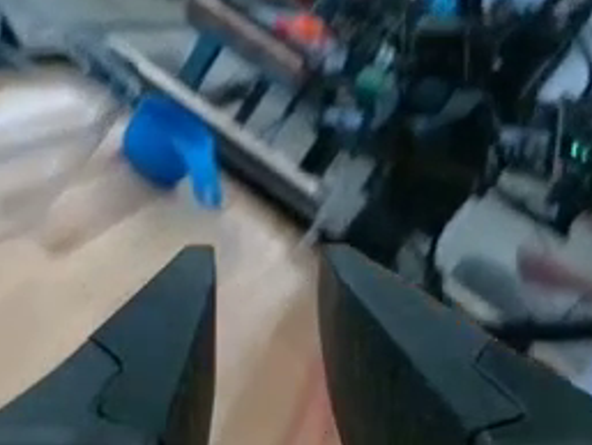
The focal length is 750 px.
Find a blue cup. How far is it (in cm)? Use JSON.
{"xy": [169, 153], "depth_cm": 63.9}
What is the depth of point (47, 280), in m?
0.437
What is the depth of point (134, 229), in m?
0.555
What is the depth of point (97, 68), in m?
0.804
